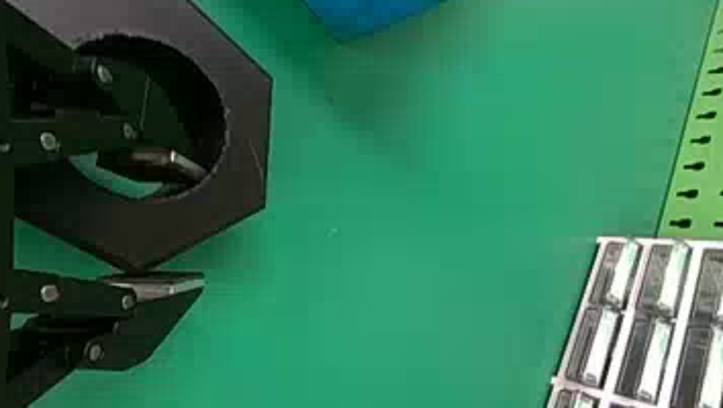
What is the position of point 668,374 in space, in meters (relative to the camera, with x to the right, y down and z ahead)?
(0.254, 0.141, 0.341)

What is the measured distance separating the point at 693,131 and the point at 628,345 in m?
0.38

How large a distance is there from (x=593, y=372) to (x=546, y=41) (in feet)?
0.96

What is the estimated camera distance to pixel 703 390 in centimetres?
32.1

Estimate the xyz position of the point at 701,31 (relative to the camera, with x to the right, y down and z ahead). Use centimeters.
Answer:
(50.8, -25.8, 63.8)

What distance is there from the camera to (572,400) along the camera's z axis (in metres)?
0.38

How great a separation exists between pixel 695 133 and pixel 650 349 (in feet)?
1.27

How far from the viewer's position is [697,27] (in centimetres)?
62.2

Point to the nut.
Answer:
(246, 129)

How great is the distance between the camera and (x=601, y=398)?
0.36m

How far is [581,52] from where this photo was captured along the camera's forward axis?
15.52 inches

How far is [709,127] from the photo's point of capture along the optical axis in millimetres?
600

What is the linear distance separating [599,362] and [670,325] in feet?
0.22

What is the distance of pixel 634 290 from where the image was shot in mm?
402

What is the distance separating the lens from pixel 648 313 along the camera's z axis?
0.38 metres
